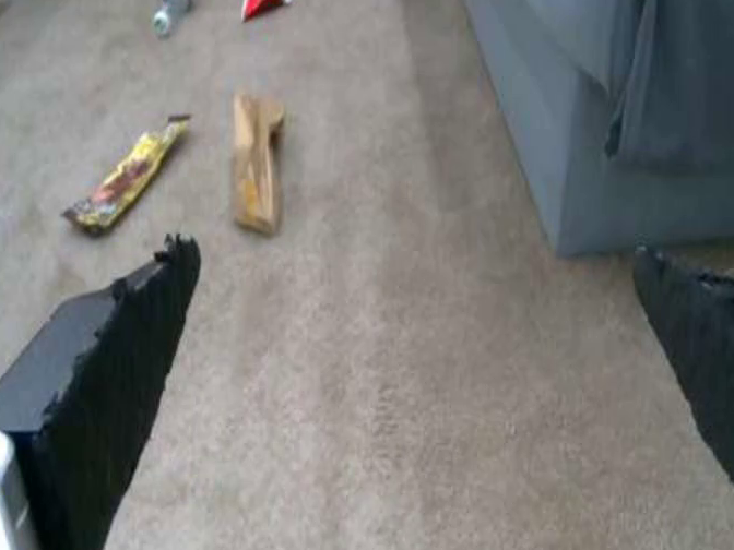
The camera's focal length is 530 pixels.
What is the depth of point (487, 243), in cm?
61.5
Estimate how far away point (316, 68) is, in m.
0.93
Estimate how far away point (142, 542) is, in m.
0.44
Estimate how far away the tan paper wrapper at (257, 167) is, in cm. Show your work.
True size ≈ 17.5 cm
Edge pixels: (256, 231), (259, 97)
Size in pixels = √((259 - 256)² + (231 - 97)²) = 134 px
Distance = focal length · true size / size in pixels = 530 · 17.5 / 134 = 69.2 cm
